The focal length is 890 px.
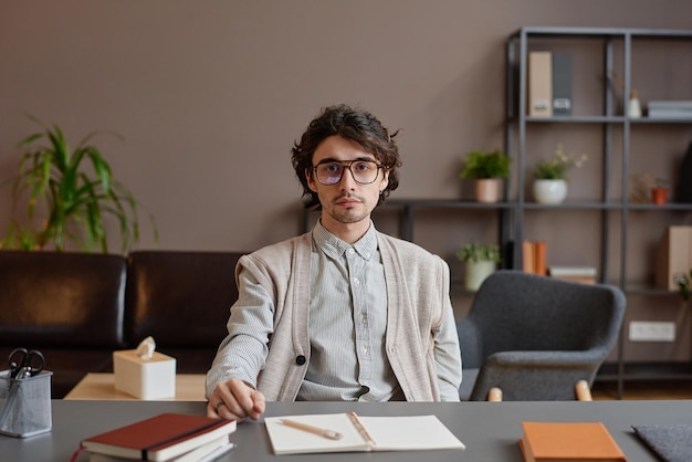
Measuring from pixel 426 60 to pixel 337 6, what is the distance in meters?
0.54

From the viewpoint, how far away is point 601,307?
9.86 ft

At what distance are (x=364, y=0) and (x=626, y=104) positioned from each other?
144 cm

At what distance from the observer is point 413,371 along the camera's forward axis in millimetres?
1974

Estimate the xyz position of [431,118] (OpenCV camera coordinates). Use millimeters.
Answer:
(449, -588, 4680)

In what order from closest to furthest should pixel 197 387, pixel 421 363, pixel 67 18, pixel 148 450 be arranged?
pixel 148 450 → pixel 421 363 → pixel 197 387 → pixel 67 18

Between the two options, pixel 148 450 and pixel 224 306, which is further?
pixel 224 306

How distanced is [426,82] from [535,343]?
1.90 metres

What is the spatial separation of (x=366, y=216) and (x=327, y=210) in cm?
9

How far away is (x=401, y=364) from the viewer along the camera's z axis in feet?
6.44

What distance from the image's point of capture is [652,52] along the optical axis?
474cm

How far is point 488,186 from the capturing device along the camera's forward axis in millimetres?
4473

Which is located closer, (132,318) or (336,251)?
(336,251)

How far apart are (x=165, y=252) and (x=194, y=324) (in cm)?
37

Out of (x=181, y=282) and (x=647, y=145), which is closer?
(x=181, y=282)

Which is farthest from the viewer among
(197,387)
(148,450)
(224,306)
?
(224,306)

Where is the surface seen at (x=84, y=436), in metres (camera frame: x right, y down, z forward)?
(-0.42, 0.33, 1.44)

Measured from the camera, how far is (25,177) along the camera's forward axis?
459 centimetres

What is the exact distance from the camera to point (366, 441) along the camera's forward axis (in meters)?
1.39

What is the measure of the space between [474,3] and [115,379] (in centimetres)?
277

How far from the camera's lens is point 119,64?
15.0ft

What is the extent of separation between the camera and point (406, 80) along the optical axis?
4660mm

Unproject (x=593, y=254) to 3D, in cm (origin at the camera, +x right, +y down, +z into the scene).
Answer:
(132, 13, 477)
